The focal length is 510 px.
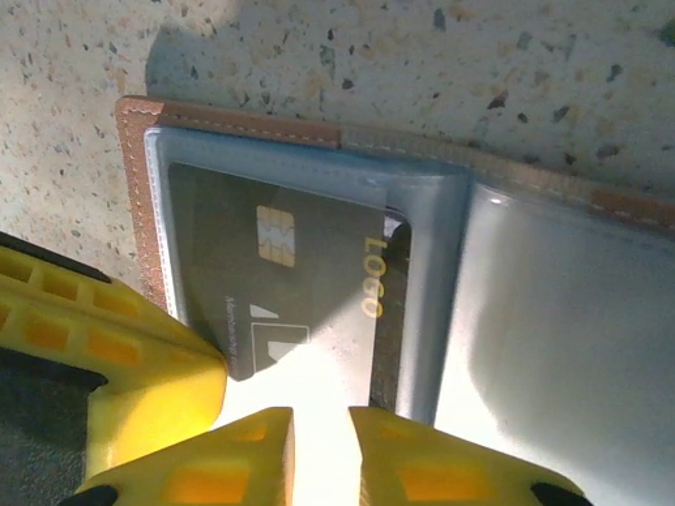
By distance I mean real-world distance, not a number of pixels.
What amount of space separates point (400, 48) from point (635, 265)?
0.161 feet

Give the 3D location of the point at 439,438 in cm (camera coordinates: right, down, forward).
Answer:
(1.5, 2.7, 7.7)

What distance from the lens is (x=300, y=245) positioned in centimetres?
9.5

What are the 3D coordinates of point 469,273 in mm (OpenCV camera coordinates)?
(22, 3, 89)

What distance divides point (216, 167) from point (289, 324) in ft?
0.114

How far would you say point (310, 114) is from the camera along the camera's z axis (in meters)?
0.096

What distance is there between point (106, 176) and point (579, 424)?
12.5 cm

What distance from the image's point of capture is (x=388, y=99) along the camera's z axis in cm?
8.7

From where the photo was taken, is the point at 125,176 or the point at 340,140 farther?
the point at 125,176

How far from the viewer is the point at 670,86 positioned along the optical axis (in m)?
0.067

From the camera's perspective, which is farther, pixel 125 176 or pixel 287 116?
pixel 125 176

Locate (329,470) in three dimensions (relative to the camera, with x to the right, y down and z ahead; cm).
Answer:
(-0.2, 5.0, 11.8)

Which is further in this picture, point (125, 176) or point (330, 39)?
point (125, 176)

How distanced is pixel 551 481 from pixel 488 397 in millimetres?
30

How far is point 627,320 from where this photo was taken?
8.0 centimetres

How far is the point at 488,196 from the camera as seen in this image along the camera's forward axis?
0.084 metres

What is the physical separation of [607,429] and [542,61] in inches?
2.38

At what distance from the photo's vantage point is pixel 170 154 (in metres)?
0.106

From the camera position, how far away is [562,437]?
92 millimetres

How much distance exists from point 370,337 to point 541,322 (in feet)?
0.096

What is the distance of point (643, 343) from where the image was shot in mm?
80
